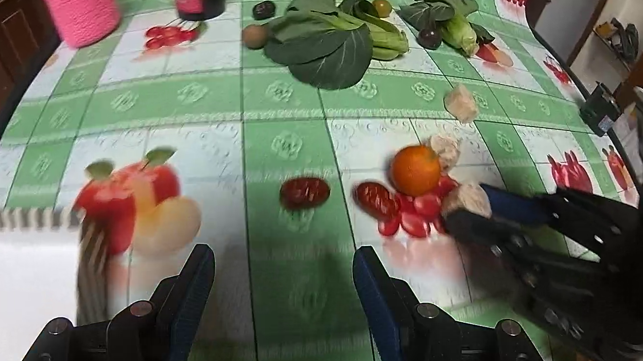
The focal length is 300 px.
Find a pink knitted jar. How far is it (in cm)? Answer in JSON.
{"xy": [79, 1], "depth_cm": 21.4}
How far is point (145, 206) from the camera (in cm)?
16.7
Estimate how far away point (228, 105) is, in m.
0.212
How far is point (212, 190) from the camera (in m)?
0.175
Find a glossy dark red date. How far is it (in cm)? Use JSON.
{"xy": [301, 193], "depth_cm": 15.8}
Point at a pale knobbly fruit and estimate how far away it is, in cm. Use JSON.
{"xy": [460, 104], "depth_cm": 20.8}
